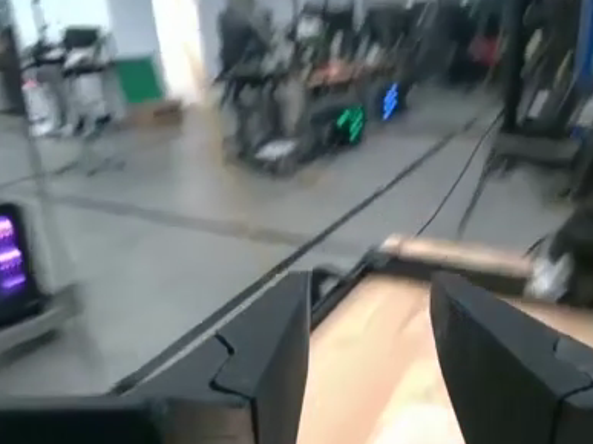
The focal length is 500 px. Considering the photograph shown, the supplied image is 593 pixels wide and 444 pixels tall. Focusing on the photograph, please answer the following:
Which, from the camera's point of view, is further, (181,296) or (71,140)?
(71,140)

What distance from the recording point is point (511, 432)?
7.0 centimetres

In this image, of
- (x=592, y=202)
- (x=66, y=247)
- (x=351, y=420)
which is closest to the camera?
(x=351, y=420)

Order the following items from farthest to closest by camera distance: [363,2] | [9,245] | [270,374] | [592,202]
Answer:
[363,2], [9,245], [592,202], [270,374]

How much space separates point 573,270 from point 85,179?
4733mm

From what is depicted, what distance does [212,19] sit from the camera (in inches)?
206.98

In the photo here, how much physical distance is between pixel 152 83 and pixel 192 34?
0.697m

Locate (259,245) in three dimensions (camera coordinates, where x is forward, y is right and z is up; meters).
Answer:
(3.162, -0.227, -0.148)

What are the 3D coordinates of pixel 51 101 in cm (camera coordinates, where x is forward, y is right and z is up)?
(513.5, -247.2, 122.0)

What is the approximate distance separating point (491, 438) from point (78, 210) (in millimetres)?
4451

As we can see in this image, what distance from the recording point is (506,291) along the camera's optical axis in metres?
0.802

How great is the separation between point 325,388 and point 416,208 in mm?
3109

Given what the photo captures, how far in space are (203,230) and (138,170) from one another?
1.805m

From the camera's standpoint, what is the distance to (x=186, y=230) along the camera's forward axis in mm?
3555

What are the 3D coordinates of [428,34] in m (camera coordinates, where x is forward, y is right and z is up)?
(5.086, 1.388, 1.976)

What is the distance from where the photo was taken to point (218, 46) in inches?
204.92

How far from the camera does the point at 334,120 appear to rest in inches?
195.05

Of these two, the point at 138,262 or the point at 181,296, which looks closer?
the point at 181,296

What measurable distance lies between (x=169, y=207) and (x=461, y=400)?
4.009 metres

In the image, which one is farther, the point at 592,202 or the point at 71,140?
the point at 71,140

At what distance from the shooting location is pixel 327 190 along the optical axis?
4120mm

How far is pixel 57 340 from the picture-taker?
7.659ft

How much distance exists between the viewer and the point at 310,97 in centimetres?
484.5
